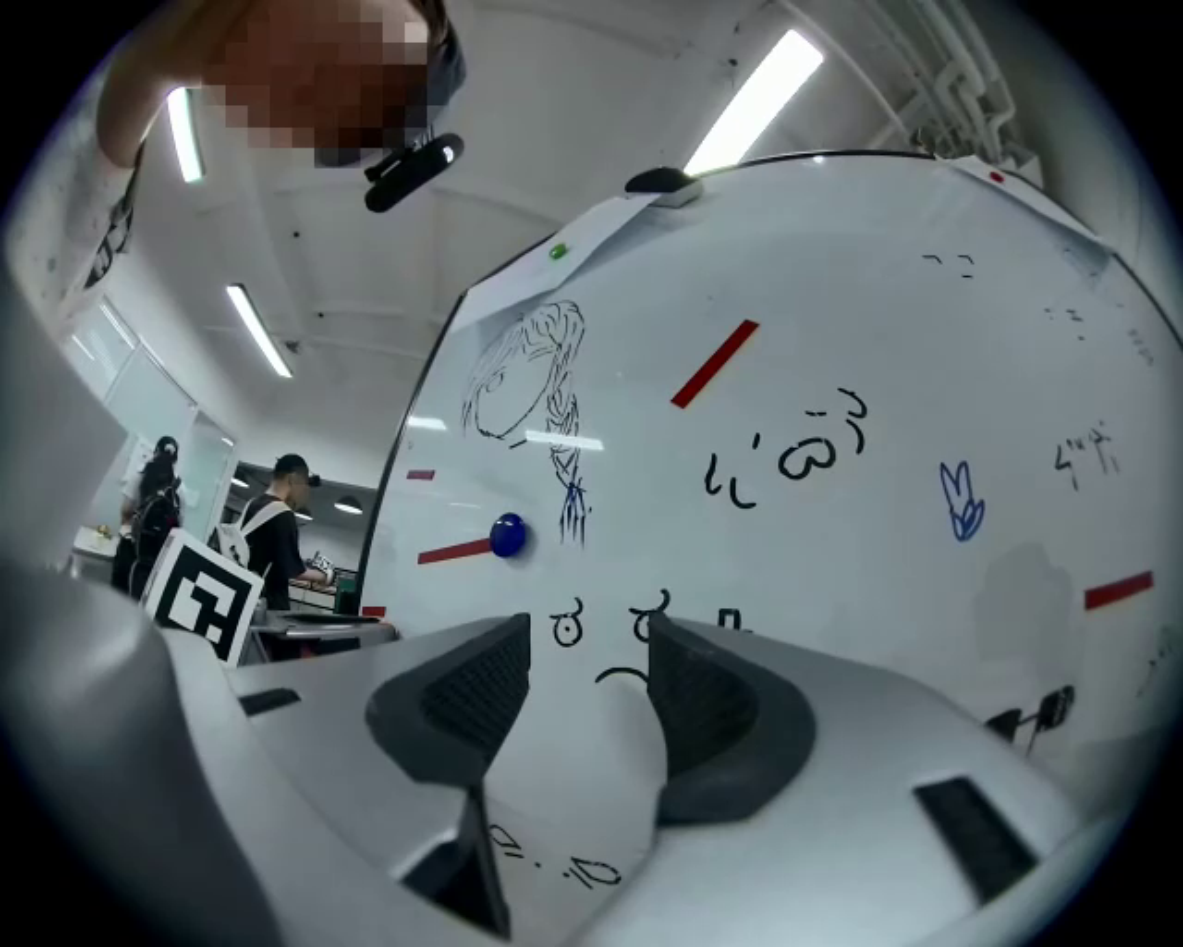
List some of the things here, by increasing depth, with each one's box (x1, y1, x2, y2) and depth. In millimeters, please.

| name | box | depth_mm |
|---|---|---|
| red magnetic strip | [671, 320, 760, 409] | 156 |
| blue round magnet | [490, 512, 527, 559] | 169 |
| red magnetic strip | [418, 538, 492, 564] | 191 |
| white paper sheet | [449, 194, 662, 333] | 348 |

